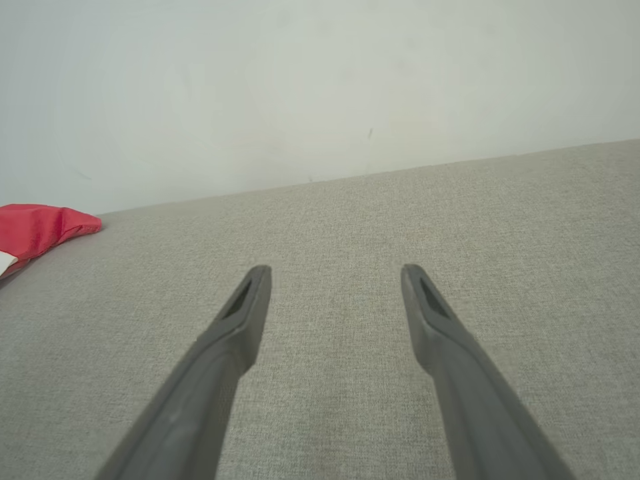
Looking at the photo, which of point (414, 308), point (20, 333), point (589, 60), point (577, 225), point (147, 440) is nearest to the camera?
point (147, 440)

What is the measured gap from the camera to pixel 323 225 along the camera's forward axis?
31.1 cm

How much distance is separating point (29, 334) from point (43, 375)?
0.07 meters

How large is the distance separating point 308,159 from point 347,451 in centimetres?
47.7

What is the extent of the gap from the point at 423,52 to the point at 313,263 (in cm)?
35.6

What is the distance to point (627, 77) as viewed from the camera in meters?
0.40

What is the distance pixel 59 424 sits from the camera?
0.21 meters

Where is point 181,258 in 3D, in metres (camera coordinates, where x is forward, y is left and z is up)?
(0.321, 0.130, -0.018)

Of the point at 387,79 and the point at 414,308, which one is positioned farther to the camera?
the point at 387,79

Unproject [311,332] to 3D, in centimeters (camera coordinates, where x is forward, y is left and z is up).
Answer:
(21.5, 0.6, -6.0)

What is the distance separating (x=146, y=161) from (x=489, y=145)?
598 mm

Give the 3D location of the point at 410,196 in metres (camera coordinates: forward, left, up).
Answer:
(0.325, -0.091, 0.044)

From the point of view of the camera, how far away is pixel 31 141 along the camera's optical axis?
643 millimetres

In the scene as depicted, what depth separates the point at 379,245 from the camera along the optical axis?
26.8 centimetres

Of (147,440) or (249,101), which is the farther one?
(249,101)

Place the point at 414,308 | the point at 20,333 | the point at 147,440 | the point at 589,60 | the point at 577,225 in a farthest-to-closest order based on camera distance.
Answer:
the point at 589,60
the point at 20,333
the point at 577,225
the point at 414,308
the point at 147,440

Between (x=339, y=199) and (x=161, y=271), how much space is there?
0.19 metres

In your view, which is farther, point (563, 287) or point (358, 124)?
point (358, 124)

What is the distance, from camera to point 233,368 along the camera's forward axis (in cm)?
8.0

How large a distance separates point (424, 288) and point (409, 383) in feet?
0.33

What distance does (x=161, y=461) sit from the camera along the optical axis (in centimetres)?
5.5

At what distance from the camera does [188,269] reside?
0.30 metres

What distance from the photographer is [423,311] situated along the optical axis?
0.281ft
